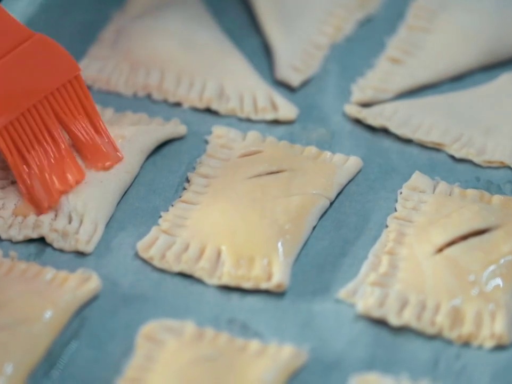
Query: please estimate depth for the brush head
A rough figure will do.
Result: 36 cm
